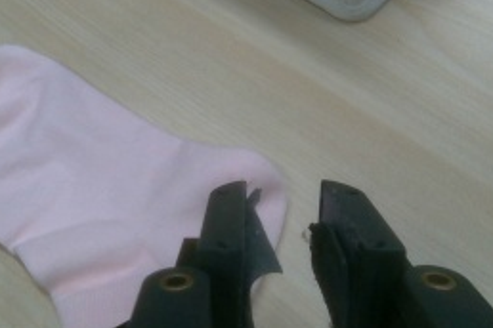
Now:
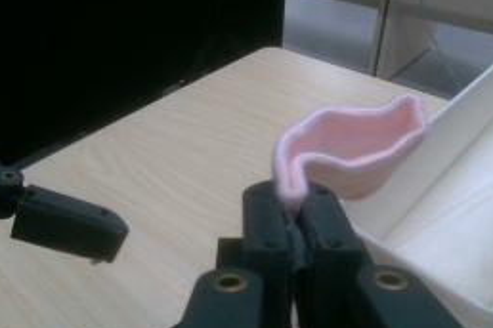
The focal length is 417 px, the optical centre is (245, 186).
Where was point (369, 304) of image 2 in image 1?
on the gripper
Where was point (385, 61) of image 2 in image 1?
out of view
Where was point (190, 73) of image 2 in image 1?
out of view
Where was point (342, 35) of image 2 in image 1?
out of view
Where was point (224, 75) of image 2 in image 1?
out of view
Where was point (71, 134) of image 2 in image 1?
out of view
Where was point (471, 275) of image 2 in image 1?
out of view
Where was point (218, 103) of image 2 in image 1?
out of view
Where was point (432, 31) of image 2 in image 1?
out of view
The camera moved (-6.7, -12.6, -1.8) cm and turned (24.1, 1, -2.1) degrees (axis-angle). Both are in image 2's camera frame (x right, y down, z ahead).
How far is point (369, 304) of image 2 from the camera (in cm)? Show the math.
Match in image 1: it moves with the camera, so can't triangulate
Estimated depth ≈ 6.4 cm
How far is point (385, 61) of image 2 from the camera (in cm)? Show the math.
Match in image 1: out of view, so can't triangulate
Estimated depth ≈ 148.2 cm
